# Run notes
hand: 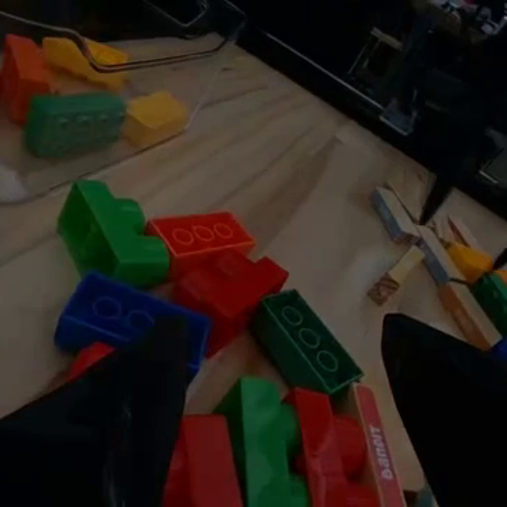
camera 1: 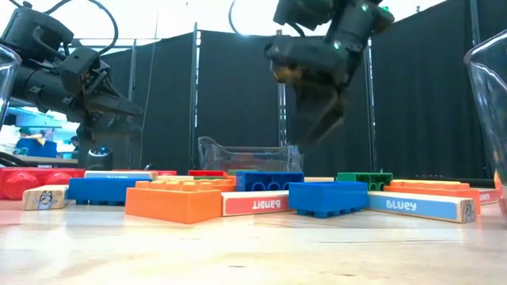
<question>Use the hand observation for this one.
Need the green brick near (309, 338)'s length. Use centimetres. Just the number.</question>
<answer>6.6</answer>
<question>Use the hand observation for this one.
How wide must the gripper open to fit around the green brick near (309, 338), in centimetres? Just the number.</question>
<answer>3.8</answer>
